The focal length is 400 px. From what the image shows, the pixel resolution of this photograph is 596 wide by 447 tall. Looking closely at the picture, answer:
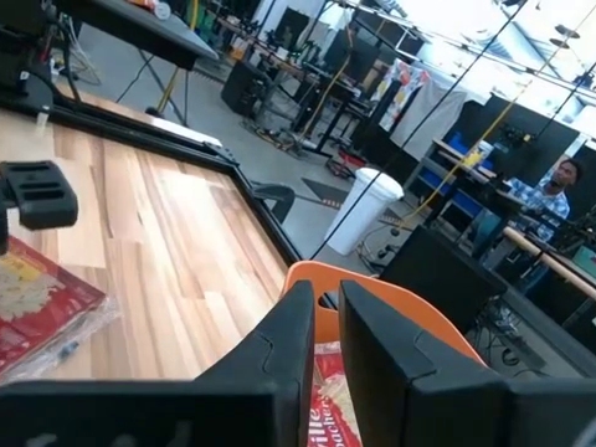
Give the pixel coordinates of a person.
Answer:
(563, 174)

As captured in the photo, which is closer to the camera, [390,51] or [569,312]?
[569,312]

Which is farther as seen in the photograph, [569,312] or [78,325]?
[569,312]

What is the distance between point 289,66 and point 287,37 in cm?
47.6

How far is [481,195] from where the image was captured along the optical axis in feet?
8.835

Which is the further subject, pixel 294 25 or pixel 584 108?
pixel 294 25

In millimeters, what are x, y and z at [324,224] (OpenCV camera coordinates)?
(211, 6, 3213)

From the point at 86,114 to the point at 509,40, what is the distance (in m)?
4.954

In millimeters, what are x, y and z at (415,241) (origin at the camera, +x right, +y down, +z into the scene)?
(720, 111, 2485)

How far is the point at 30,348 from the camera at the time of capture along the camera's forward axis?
10.60 inches

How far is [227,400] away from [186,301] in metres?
0.391

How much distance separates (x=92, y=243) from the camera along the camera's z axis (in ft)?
1.313

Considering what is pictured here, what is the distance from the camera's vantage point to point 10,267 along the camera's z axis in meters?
0.317

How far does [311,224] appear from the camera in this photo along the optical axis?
305.2 centimetres

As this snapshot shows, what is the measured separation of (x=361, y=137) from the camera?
4.727 m

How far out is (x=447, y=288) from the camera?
229.5 centimetres

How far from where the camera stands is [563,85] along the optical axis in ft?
13.083

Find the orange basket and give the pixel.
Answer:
[395,298]

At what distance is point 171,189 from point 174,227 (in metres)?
0.104
